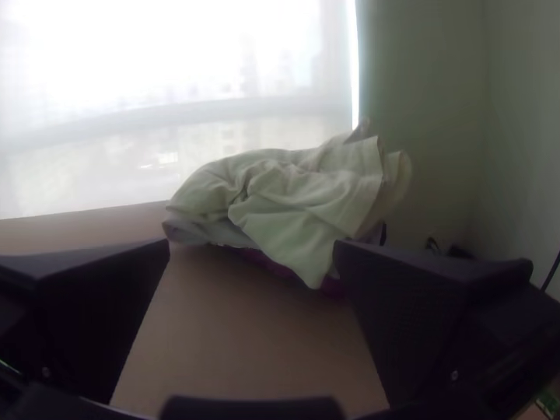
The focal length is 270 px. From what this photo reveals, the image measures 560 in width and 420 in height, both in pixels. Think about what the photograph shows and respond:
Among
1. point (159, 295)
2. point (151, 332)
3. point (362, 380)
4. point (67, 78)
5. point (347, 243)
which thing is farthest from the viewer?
point (67, 78)

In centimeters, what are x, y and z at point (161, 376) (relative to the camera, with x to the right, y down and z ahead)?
(-9.8, 15.2, 18.6)

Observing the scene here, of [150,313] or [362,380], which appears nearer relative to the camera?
[362,380]

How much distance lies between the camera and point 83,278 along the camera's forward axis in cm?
5.1

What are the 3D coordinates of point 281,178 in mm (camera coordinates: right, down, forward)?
(2, -35, 294)

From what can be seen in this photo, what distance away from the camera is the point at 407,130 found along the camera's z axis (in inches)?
32.07

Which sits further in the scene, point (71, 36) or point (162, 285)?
point (71, 36)

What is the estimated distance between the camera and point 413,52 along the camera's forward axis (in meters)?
0.685

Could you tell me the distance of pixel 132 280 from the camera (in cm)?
7.3

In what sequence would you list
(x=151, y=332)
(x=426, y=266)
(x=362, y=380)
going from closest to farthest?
(x=426, y=266)
(x=362, y=380)
(x=151, y=332)

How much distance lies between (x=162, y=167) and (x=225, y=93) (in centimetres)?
27.9

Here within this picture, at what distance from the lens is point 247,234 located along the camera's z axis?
28.3cm

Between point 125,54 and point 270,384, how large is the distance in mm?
781

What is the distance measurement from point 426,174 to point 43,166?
1.248 metres

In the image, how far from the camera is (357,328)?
0.247 meters

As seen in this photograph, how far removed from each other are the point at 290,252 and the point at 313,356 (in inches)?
4.06

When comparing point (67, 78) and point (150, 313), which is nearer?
point (150, 313)

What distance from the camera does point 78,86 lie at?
53.2 cm

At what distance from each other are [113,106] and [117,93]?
0.037 meters

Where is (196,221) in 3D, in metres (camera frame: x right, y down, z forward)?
(-0.107, 0.016, 0.332)

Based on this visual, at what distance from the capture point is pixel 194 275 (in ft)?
1.054

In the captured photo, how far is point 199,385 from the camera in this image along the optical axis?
185 millimetres

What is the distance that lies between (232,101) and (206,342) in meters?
0.631
